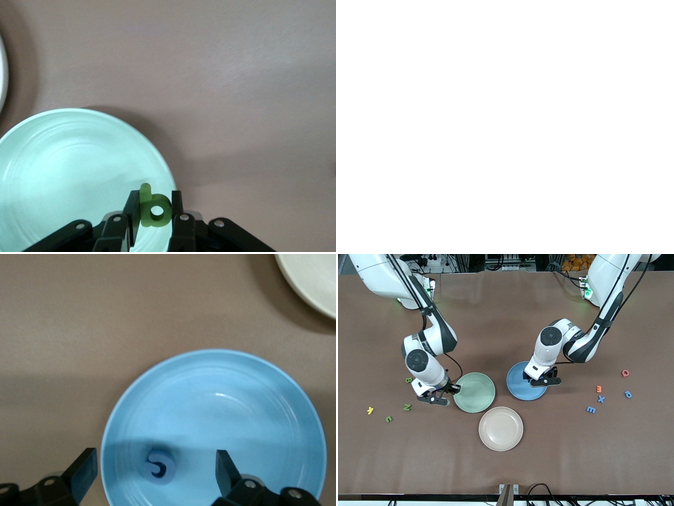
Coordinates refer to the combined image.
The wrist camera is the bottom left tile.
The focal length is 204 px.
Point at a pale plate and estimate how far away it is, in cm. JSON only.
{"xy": [315, 281], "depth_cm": 18.7}
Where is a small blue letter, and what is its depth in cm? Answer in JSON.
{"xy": [160, 465], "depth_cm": 19.4}
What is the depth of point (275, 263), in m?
0.19
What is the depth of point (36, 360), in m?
0.19
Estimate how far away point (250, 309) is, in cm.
19.4
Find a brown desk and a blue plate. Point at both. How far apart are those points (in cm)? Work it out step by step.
Brown desk: at (79, 332), depth ~ 19.3 cm
Blue plate: at (252, 412), depth ~ 19.4 cm
Gap in the image plane ~ 18.1 cm
Depth gap = 19.4 - 19.3 = 0.1 cm
Distance = sqrt(gap in the image plane**2 + depth gap**2) = sqrt(18.1**2 + 0.1**2) = 18.1 cm
